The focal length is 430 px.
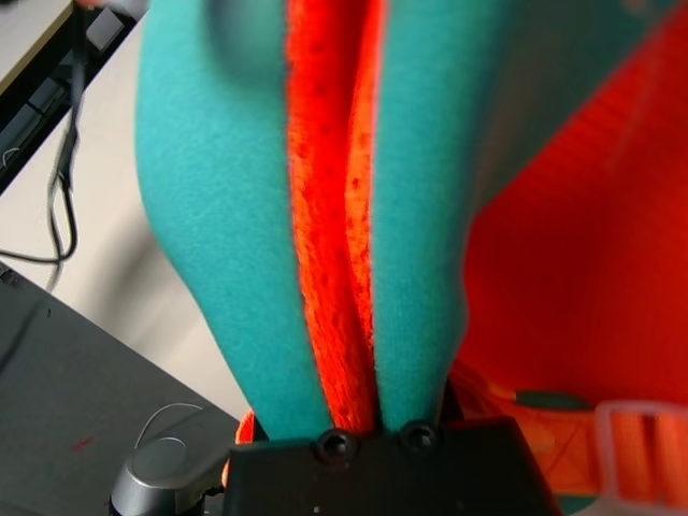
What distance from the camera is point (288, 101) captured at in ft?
0.199

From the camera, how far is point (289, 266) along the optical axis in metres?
0.066

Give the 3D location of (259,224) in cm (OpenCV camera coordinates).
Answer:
(-1.2, -0.5, 6.5)

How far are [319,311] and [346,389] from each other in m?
0.015

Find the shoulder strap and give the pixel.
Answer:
(361,215)

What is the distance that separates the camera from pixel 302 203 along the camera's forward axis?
63 mm

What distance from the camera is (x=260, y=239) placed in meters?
0.066

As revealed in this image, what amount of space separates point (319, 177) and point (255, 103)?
0.014 meters

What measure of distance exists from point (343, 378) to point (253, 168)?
1.47 inches

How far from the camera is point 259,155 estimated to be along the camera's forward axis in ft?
0.204

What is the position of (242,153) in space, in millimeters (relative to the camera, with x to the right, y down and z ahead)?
(-14, -15, 63)

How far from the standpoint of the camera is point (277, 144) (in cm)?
6.2

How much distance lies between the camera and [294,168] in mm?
62

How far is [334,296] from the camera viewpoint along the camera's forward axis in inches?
2.64
